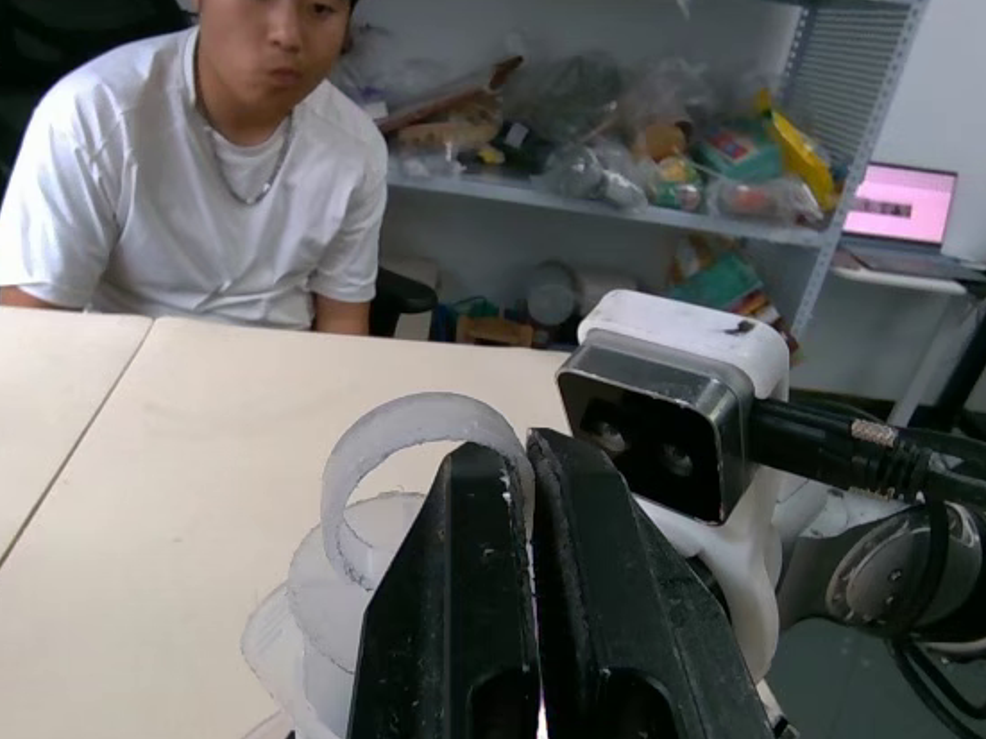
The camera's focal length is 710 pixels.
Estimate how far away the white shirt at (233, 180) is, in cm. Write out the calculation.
Real span: about 41.7 cm
Edges: (20, 156), (385, 197)
Apparent span = sqrt((385 - 20)^2 + (197 - 156)^2) = 367 px
Distance = focal length * real span / apparent span = 710 * 41.7 / 367 = 80.7 cm
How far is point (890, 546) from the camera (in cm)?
23.7
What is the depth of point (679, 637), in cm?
6.2
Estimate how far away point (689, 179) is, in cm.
152.6
